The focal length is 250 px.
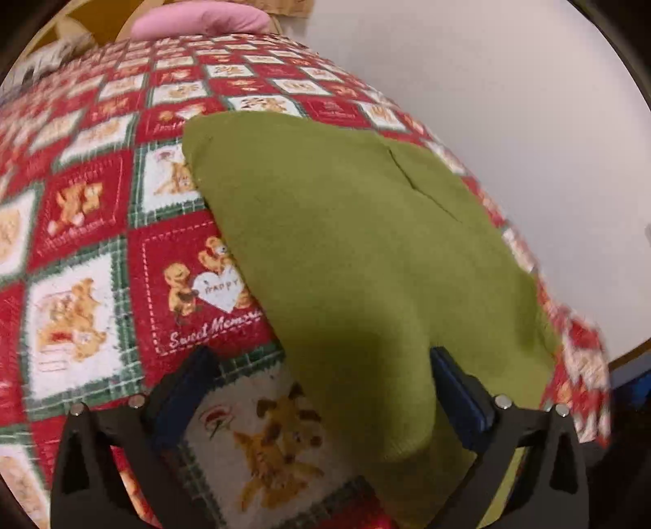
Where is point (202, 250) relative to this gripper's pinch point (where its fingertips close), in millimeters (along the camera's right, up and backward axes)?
(-67, 51, -2)

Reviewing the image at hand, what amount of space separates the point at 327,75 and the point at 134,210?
0.478 metres

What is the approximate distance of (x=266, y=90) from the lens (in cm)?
27.0

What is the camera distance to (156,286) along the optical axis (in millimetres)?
113

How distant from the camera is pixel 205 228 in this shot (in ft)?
0.460

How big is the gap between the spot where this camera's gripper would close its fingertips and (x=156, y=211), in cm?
13.0

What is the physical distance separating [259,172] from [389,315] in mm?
92

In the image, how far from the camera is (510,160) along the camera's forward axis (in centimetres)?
44.7

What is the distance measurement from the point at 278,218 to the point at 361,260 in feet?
0.133

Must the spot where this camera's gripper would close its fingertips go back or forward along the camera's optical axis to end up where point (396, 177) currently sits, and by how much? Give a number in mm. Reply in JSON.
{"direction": "forward", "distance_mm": 28}

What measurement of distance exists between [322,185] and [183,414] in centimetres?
11.4

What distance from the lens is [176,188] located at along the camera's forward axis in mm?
146

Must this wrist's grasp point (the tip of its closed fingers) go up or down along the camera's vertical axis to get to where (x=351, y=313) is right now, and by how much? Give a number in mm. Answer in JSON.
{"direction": "up", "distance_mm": 22}

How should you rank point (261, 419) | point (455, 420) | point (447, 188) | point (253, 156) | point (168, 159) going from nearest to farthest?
point (455, 420)
point (261, 419)
point (253, 156)
point (168, 159)
point (447, 188)

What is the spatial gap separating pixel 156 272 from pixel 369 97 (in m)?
0.461

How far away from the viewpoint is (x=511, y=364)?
124 mm

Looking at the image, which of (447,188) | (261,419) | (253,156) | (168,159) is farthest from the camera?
(447,188)

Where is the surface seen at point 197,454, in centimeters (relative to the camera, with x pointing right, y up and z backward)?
(-5.3, -7.7, -8.1)

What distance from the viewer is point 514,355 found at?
0.127m

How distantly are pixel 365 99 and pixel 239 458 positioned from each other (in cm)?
49.3

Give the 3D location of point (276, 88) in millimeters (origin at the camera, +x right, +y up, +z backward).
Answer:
(-61, 273, -280)

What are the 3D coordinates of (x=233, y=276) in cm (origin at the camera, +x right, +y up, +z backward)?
(-4.6, 0.2, -13.2)

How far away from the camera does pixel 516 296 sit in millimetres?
135

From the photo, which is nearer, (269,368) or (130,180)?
(269,368)

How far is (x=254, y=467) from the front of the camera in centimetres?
8.6

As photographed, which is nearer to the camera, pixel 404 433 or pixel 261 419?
pixel 404 433

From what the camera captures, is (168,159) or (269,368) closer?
(269,368)
